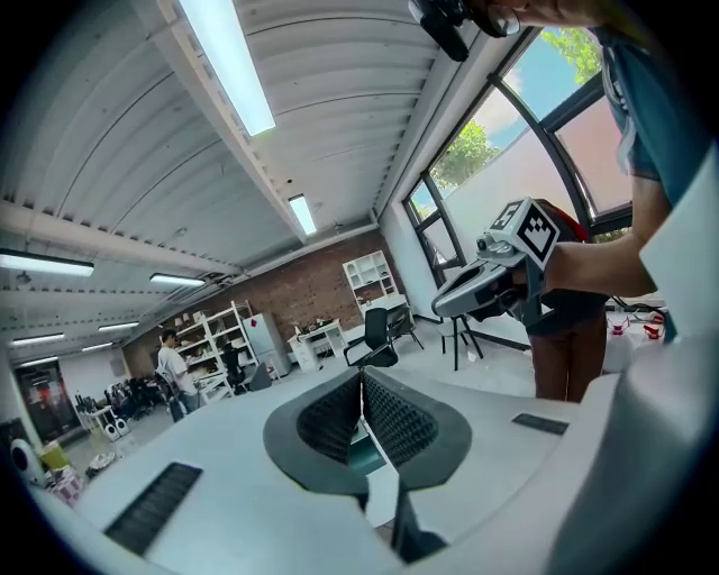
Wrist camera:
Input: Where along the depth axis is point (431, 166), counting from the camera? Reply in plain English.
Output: Point (431, 166) has a depth from the camera of 115.4 in.
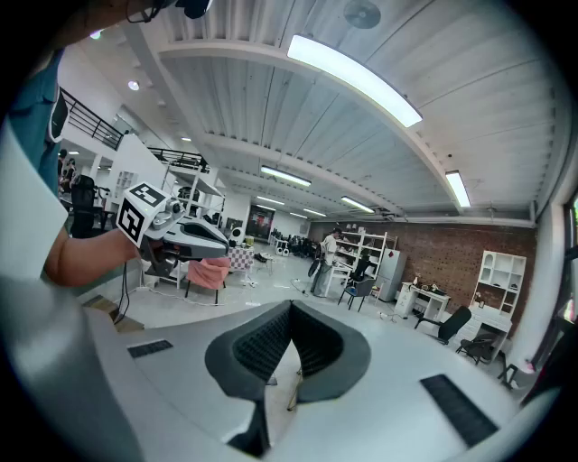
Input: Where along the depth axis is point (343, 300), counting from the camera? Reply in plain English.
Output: Point (343, 300) has a depth from the camera of 156.8 in.
